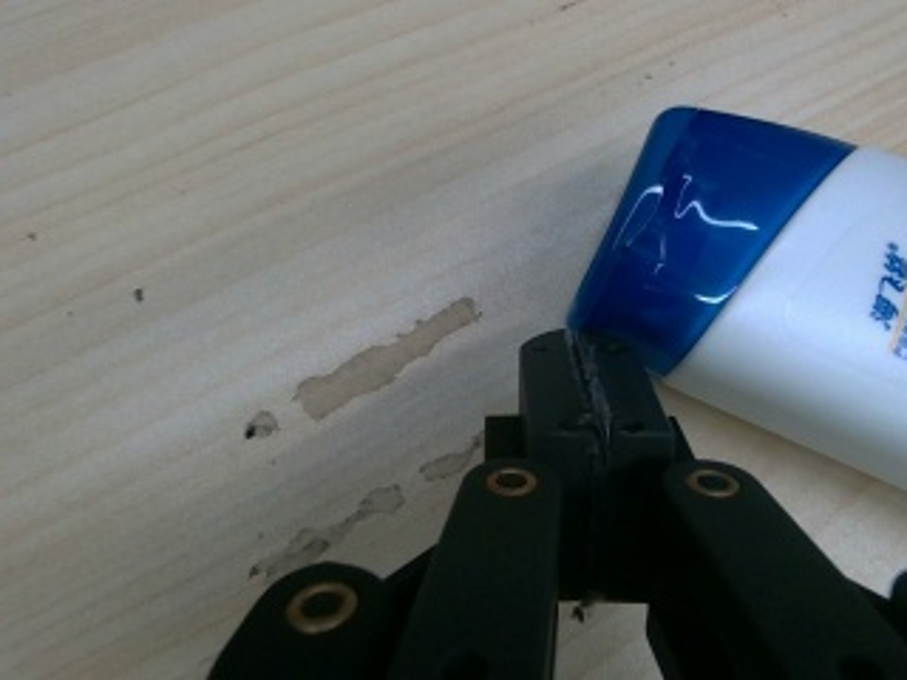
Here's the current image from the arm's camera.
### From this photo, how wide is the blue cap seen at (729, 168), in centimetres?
2.5 centimetres

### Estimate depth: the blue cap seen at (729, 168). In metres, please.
Estimated at 0.105 metres.

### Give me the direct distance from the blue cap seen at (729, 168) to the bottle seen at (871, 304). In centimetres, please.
Somewhere around 3.2 centimetres.

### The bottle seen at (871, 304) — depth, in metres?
That's 0.098 metres.

